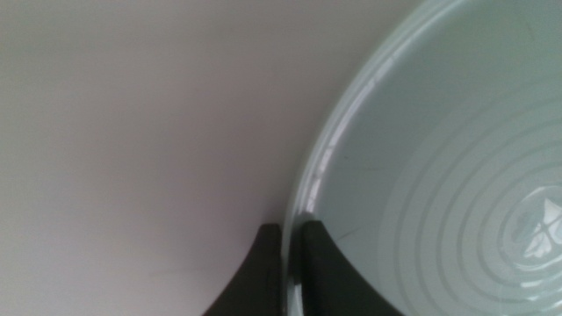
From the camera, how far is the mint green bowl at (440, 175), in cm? 11.5
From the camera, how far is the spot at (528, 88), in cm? 11.0
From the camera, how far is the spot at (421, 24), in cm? 10.1
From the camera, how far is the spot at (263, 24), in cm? 9.7
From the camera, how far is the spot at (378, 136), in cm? 10.8
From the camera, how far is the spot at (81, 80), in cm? 9.6
